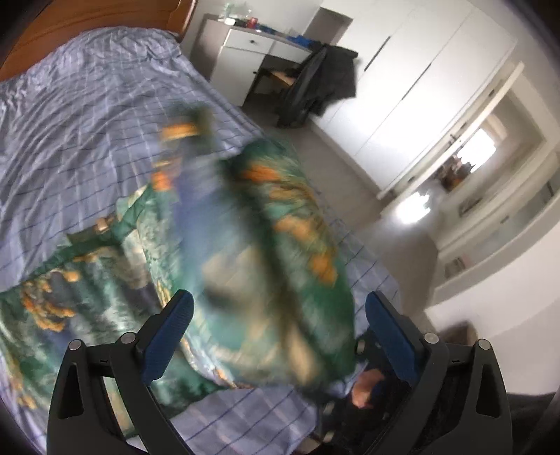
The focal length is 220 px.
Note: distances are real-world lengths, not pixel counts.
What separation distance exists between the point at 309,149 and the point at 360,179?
0.604 meters

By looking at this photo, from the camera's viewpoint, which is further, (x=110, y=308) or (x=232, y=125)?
(x=232, y=125)

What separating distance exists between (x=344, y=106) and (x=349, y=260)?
1.837m

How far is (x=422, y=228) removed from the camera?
216.5 centimetres

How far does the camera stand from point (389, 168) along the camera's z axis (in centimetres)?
180.2

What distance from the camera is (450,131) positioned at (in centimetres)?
121.0

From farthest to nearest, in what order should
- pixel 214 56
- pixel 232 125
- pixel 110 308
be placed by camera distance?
pixel 214 56 → pixel 232 125 → pixel 110 308

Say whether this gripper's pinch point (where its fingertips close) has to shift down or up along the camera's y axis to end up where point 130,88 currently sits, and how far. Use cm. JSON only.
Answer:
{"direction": "up", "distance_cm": 58.0}

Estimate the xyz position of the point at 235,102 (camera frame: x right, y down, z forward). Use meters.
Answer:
(-0.357, -1.086, 1.554)

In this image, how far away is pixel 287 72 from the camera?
162.3 centimetres

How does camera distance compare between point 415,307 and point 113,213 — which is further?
point 415,307

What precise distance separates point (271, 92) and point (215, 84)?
0.956m

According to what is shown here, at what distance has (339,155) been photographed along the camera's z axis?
2071mm

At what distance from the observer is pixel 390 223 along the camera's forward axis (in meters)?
1.850

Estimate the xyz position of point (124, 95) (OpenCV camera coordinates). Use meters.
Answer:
(-0.541, -0.481, 0.498)

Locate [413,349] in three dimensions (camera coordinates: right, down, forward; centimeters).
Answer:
(5.0, 4.3, 6.0)

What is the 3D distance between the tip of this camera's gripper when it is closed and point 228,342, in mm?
52

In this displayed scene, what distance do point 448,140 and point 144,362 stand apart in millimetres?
2057

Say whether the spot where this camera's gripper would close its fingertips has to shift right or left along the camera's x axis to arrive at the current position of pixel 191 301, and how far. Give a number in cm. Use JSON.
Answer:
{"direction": "left", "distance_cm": 4.7}

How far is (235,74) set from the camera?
4.183ft

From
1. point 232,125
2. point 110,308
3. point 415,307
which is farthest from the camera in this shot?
point 415,307

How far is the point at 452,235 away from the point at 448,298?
1.122m

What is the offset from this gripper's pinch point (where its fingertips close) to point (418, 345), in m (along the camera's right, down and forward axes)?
(0.053, 0.008, -0.070)

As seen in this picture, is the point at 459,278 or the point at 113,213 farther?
the point at 459,278

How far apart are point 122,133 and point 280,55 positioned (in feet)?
5.072

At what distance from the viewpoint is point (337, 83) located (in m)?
1.447

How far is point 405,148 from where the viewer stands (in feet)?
5.258
